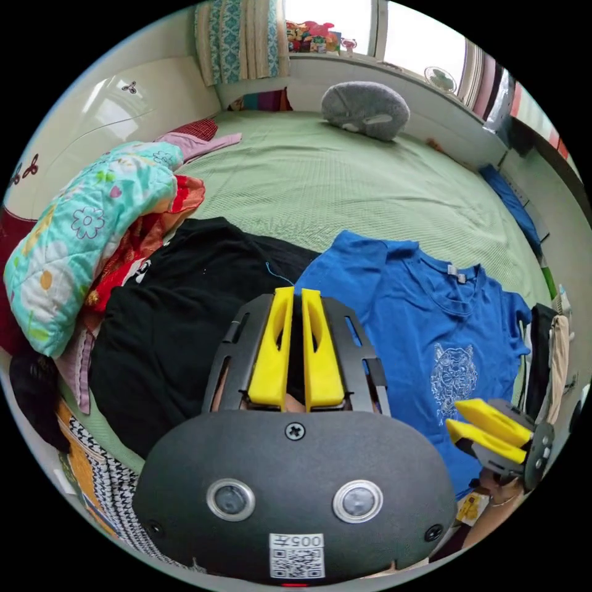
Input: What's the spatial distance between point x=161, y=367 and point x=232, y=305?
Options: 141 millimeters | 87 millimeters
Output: 141 millimeters
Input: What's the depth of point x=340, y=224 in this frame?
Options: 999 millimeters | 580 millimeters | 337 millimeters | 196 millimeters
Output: 337 millimeters
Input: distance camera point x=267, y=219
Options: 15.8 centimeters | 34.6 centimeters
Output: 34.6 centimeters
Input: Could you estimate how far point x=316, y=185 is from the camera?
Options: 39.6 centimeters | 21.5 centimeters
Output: 39.6 centimeters
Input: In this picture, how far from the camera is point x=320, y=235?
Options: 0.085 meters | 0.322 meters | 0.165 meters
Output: 0.322 meters
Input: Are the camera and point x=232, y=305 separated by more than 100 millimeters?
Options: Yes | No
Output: Yes
